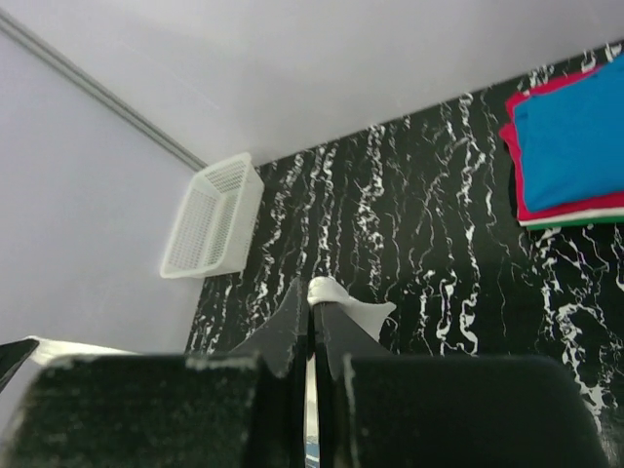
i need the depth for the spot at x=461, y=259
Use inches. 26.2 in
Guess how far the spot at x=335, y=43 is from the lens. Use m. 0.758 m
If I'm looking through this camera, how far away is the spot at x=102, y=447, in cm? 3.0 cm
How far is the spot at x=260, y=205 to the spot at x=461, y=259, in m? 0.591 m
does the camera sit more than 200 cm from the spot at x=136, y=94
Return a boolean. false
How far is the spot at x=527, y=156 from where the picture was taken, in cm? 54.5 cm
